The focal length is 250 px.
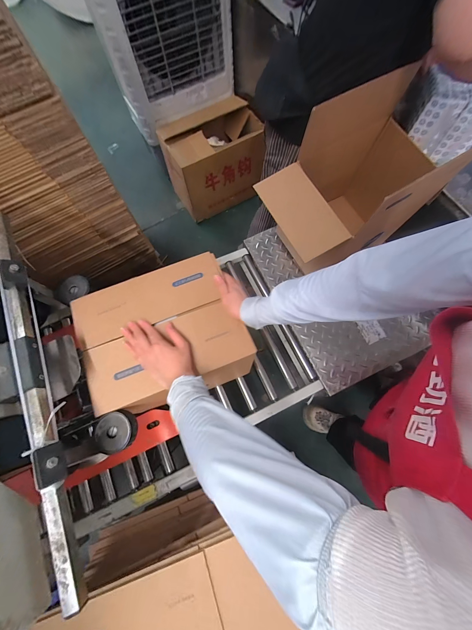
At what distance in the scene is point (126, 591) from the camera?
0.463m

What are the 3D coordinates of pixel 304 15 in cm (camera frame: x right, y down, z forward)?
(21.4, -93.0, 77.2)

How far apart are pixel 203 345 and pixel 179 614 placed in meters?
0.496

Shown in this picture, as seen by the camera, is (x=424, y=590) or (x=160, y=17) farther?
(x=160, y=17)

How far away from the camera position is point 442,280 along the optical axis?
0.888 ft

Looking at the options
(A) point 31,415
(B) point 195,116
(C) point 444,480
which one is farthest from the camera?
(B) point 195,116

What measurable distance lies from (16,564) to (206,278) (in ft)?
1.764

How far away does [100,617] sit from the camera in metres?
0.454

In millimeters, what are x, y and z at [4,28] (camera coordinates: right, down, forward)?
(-404, -499, 432)

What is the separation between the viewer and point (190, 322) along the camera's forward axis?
0.530 meters

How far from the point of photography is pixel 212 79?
1343 mm

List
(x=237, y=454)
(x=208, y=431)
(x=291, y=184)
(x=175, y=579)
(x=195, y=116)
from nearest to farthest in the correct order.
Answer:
(x=237, y=454) < (x=208, y=431) < (x=175, y=579) < (x=291, y=184) < (x=195, y=116)

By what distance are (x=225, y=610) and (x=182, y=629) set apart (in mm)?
84

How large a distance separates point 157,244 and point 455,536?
1.705m

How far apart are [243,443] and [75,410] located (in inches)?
31.89

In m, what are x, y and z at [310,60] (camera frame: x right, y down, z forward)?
(0.189, -0.644, 0.627)

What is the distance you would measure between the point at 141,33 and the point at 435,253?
1.496 metres

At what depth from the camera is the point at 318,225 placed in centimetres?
69.4

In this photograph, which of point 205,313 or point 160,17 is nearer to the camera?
point 205,313

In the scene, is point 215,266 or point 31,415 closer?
point 31,415

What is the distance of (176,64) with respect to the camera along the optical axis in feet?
3.967

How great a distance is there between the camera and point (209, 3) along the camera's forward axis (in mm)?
1080

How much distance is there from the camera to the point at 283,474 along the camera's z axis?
0.817ft
